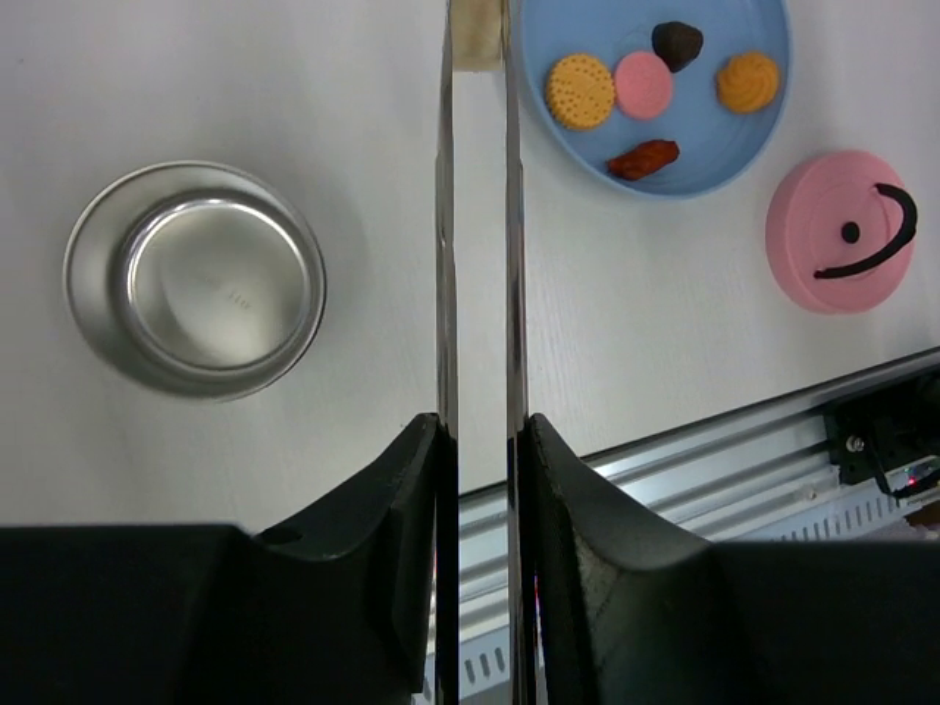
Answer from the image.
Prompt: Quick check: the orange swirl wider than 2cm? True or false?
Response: True

